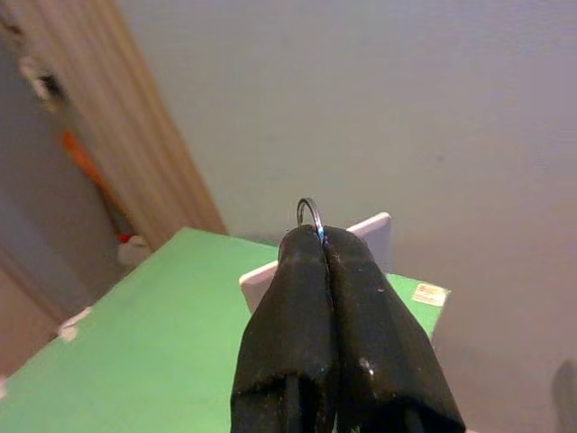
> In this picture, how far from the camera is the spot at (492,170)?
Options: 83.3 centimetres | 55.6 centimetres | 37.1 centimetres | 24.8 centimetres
37.1 centimetres
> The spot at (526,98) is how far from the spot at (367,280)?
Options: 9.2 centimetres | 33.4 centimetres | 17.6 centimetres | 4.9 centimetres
33.4 centimetres
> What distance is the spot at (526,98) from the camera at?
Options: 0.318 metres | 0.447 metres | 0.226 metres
0.318 metres
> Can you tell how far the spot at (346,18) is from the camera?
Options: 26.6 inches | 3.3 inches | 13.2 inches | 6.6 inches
13.2 inches
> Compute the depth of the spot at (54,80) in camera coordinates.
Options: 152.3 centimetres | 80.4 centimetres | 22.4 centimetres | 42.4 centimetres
80.4 centimetres
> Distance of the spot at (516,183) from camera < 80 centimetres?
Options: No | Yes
Yes
